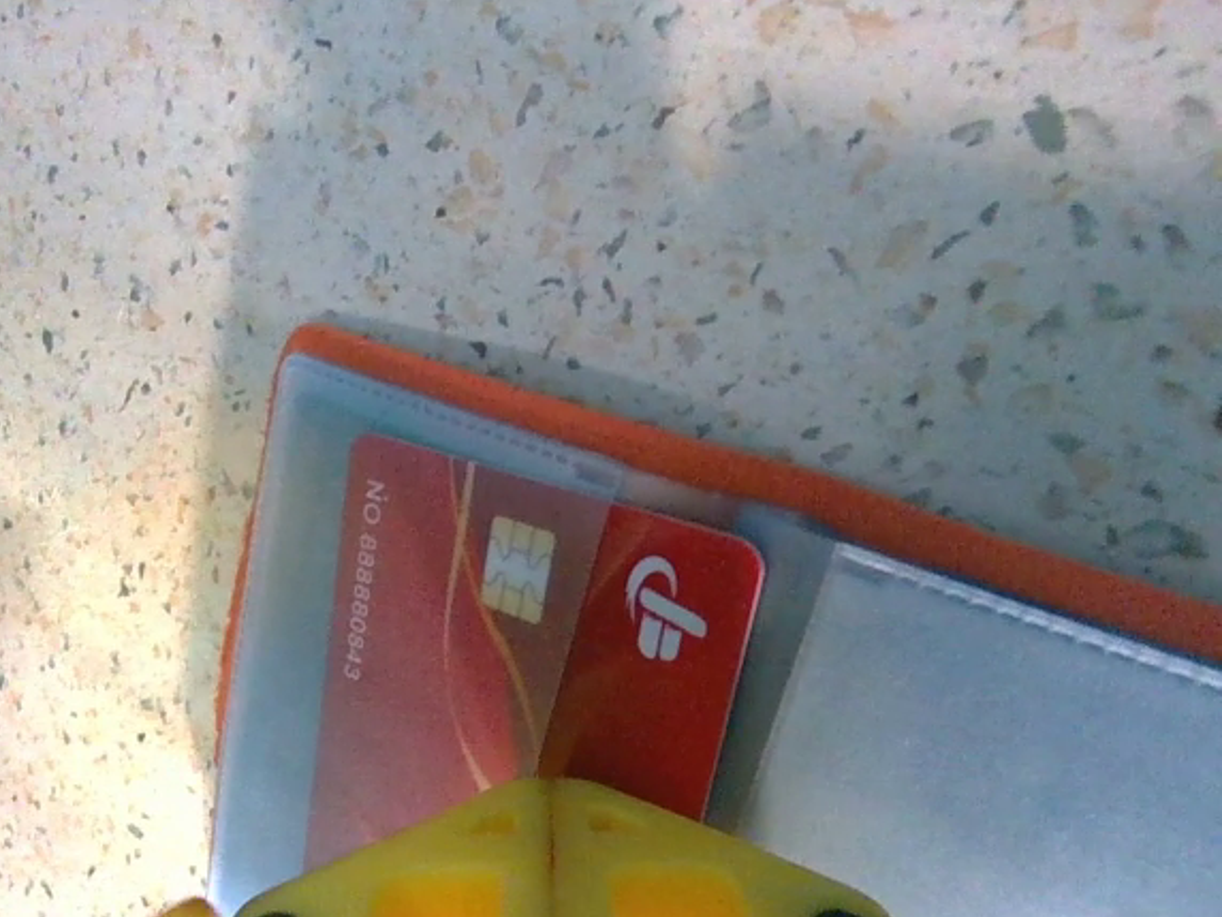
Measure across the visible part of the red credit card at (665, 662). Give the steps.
Physical size ≈ 1.8 cm
Endpoints: (575, 637), (736, 682)
Size in pixels = √((736 − 575)² + (682 − 637)²) = 167 px
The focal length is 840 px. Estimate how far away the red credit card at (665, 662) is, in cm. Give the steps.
Distance from the camera = focal length × physical size ÷ size in pixels = 840 × 1.8 ÷ 167 = 9.1 cm
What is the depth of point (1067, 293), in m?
0.075
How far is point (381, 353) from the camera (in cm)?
11.2
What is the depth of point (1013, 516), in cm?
7.9
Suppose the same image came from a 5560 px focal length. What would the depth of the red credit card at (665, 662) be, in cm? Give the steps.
Distance from the camera = focal length × physical size ÷ size in pixels = 5560 × 1.8 ÷ 167 = 59.9 cm
